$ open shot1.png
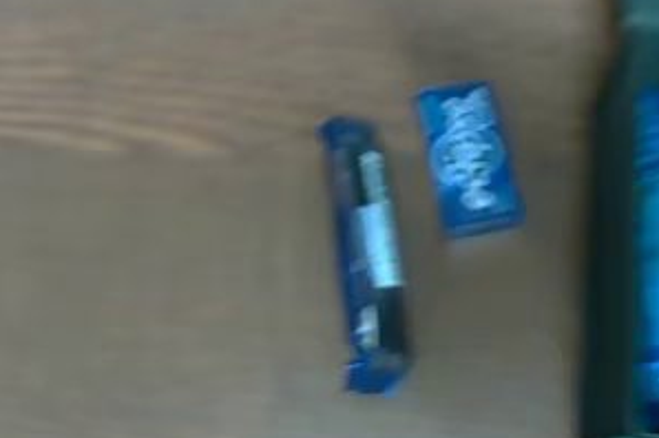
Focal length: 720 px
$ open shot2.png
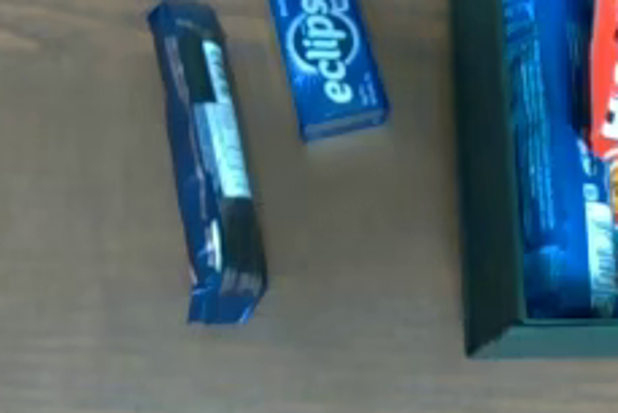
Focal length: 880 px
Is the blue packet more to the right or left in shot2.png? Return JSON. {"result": "left"}
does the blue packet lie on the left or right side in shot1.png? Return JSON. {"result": "right"}
